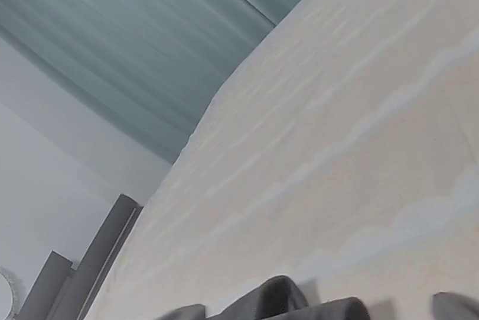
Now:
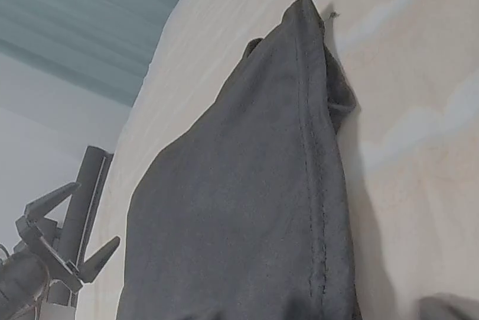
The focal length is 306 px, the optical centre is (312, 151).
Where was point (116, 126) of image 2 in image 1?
[150, 186]
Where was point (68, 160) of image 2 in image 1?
[100, 202]
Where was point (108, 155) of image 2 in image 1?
[137, 208]
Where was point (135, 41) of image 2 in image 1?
[186, 103]
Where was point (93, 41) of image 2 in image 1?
[145, 95]
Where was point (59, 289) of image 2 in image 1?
out of view
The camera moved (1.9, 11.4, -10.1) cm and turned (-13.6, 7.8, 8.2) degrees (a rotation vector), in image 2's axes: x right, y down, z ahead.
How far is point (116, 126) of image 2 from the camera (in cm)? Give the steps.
Same point in image 1: (150, 186)
Lens distortion: too large to triangulate
Depth by eye ≈ 222.2 cm
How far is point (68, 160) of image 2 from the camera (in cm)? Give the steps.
Same point in image 1: (100, 202)
Lens distortion: too large to triangulate
Depth by eye ≈ 216.3 cm
